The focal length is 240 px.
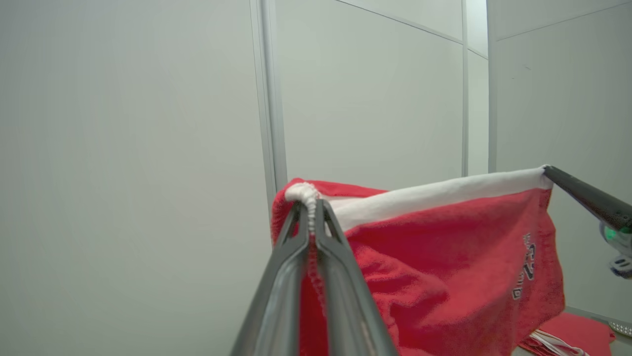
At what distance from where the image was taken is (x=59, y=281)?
38.7 centimetres

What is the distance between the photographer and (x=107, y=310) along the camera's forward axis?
43.0cm

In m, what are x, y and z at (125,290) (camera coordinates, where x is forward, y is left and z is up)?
(0.446, 0.356, -0.224)

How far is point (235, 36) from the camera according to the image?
1.704 feet

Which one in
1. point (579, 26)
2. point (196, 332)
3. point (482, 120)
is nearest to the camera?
point (196, 332)

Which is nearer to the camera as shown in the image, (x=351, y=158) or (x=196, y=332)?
(x=196, y=332)

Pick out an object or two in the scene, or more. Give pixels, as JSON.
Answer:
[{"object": "garment", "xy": [445, 257]}]

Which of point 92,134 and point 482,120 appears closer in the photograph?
point 92,134

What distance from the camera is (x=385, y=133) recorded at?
0.820 metres

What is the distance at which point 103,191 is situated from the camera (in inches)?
16.42

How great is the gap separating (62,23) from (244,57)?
0.997ft

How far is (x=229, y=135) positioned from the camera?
53.1 cm

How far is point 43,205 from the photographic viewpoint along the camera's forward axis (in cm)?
37.0

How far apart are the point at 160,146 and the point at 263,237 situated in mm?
304

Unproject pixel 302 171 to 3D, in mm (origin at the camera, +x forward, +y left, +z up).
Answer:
(654, 33, -1)

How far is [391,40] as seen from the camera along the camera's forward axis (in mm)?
796

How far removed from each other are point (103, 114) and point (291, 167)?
39.0cm

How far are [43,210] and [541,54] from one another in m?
1.282
